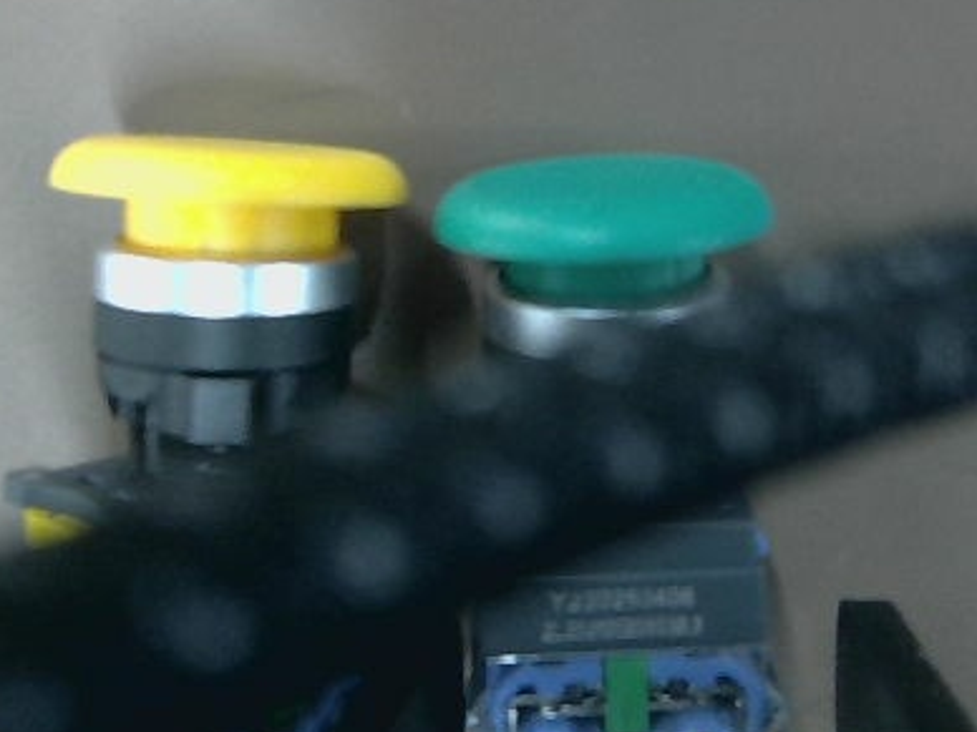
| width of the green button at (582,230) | 18 millimetres |
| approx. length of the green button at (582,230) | 38 millimetres |
